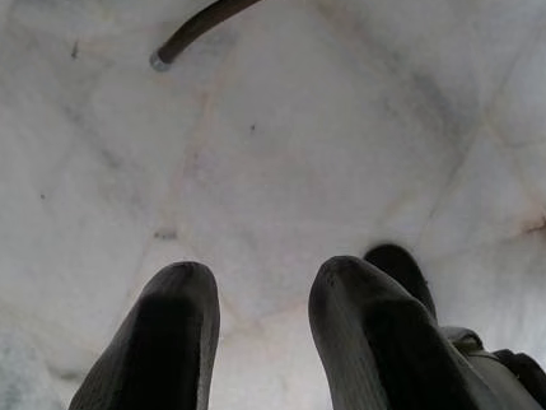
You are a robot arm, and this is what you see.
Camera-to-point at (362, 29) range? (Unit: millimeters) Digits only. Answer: 666
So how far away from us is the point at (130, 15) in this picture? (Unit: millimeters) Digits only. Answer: 713
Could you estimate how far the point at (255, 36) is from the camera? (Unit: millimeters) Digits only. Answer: 684
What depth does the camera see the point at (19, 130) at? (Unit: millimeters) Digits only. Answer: 751
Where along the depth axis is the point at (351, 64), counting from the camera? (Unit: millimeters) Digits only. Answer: 668
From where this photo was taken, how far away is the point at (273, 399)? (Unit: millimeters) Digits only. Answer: 677
